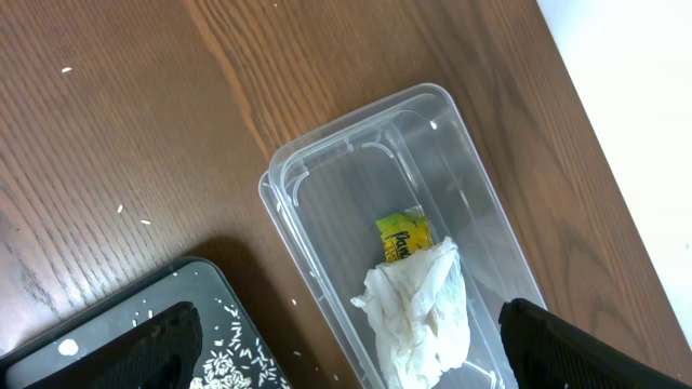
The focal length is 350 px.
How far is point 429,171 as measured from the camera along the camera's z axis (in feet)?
1.140

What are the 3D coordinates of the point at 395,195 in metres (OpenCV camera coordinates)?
(0.046, 0.000, 0.338)

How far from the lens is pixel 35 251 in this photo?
0.854 feet

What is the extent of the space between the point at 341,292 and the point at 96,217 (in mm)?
209

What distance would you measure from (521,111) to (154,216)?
38.0 cm

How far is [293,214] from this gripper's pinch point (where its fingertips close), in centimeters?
22.1

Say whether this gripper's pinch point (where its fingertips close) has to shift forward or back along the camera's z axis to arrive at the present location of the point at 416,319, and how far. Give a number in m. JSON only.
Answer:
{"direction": "forward", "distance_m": 0.202}

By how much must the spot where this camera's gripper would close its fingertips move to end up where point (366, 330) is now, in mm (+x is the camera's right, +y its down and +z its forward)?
(18, 91, 229)

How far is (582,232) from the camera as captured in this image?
402mm

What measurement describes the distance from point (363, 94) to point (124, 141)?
0.686ft

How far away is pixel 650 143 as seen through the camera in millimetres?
368

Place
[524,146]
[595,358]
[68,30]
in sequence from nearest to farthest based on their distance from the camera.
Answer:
[595,358] < [68,30] < [524,146]

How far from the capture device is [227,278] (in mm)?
297

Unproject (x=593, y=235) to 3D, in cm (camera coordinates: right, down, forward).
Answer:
(28.7, 4.6, 40.6)

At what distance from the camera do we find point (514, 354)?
0.084 metres

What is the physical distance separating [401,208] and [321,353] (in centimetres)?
15.3

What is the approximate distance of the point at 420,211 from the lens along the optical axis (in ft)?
1.103

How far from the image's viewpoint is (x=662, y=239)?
40.6cm

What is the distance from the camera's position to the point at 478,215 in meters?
0.361

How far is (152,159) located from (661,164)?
499 millimetres

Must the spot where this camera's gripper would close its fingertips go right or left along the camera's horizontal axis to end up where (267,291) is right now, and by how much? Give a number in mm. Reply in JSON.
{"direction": "left", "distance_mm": 68}

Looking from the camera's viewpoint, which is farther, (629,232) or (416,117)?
(629,232)

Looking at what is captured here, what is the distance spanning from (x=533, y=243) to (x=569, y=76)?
0.658ft

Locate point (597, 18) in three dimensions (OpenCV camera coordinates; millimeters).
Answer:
(256, -181, 355)

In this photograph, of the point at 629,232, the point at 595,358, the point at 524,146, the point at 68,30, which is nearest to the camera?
the point at 595,358

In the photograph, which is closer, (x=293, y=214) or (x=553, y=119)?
(x=293, y=214)
